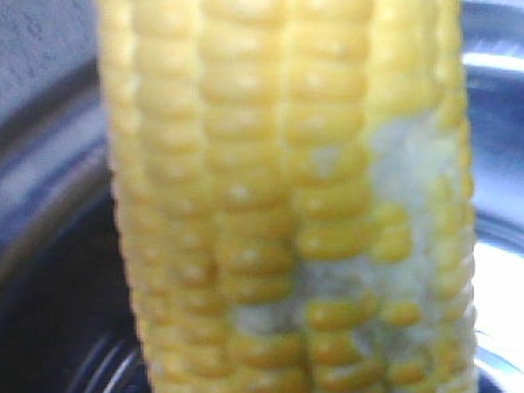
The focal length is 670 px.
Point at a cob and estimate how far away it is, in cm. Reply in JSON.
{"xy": [283, 92], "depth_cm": 7.3}
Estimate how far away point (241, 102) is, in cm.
7.3
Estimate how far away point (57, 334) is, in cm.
14.7
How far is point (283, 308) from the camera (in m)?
0.073
